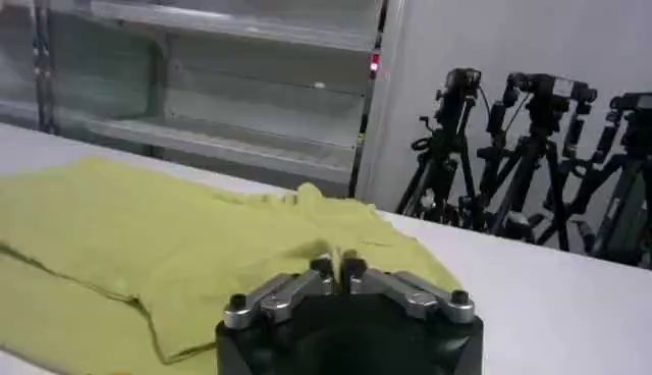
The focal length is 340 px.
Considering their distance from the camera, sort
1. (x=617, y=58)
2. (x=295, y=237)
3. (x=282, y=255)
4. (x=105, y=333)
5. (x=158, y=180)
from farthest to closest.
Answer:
(x=617, y=58), (x=158, y=180), (x=295, y=237), (x=282, y=255), (x=105, y=333)

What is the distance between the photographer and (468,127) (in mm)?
1349

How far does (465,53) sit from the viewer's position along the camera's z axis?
4.331ft

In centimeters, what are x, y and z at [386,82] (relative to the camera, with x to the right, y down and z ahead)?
(20.9, -41.3, 124.5)

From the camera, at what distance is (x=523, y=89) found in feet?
3.16

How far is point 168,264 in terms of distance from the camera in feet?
0.89

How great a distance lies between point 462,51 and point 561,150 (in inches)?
20.70

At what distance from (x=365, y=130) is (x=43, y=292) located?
0.70m

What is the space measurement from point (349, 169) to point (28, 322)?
824 mm

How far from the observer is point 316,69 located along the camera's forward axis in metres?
1.28

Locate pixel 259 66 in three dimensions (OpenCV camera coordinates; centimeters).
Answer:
(-27.7, -49.7, 131.6)

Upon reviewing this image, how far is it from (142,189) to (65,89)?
907 mm

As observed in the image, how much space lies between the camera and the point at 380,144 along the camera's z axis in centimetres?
142.5

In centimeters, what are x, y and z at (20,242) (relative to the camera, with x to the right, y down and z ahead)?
(-25.0, 3.9, 27.0)

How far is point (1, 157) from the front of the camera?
1.497 ft

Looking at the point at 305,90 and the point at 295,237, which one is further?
the point at 305,90

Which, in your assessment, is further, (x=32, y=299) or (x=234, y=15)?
(x=234, y=15)

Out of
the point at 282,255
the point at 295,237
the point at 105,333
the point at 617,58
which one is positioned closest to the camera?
the point at 105,333

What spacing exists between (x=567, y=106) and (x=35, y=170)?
1.19 metres

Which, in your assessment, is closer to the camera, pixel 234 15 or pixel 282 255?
pixel 282 255

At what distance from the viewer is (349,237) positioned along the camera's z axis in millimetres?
377

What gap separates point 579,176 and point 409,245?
3.473 feet

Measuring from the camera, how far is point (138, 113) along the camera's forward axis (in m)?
1.35
